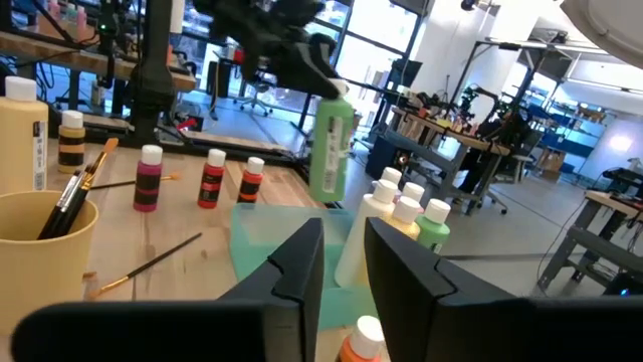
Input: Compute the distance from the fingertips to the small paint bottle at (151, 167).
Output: 44.3 centimetres
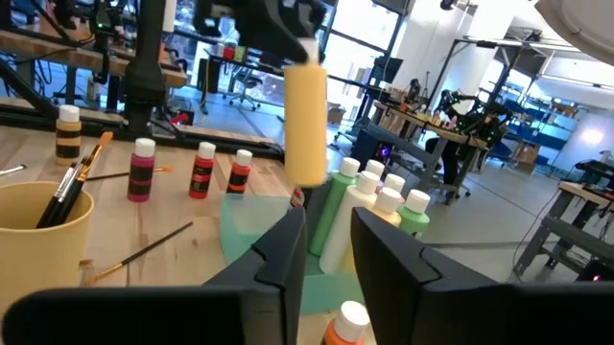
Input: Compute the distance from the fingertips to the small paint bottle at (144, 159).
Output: 44.3 centimetres
